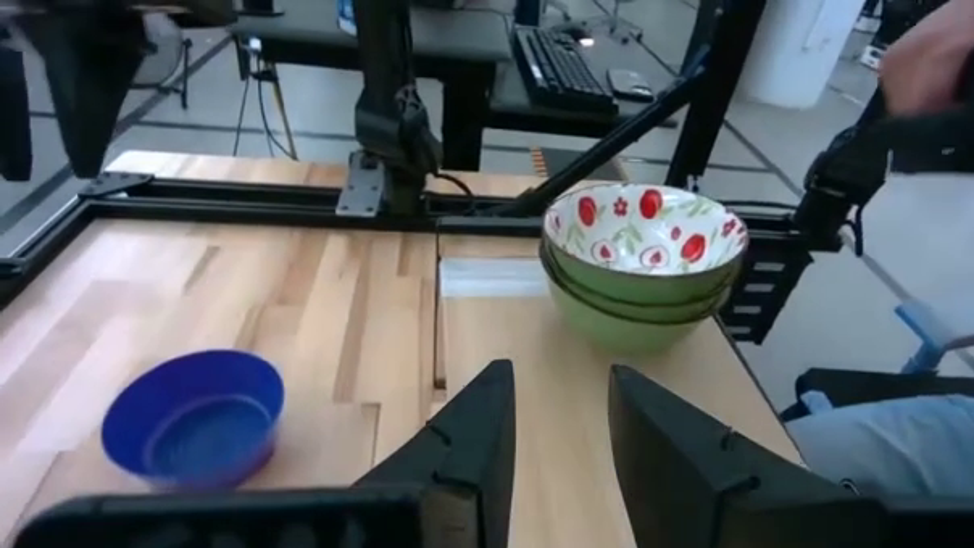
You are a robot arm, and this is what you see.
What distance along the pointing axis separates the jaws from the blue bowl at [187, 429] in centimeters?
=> 25.9 centimeters.
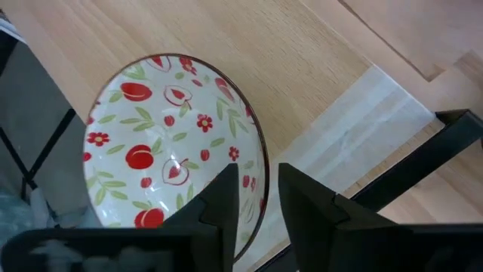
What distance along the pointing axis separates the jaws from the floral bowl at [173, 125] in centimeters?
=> 6.8 centimeters.
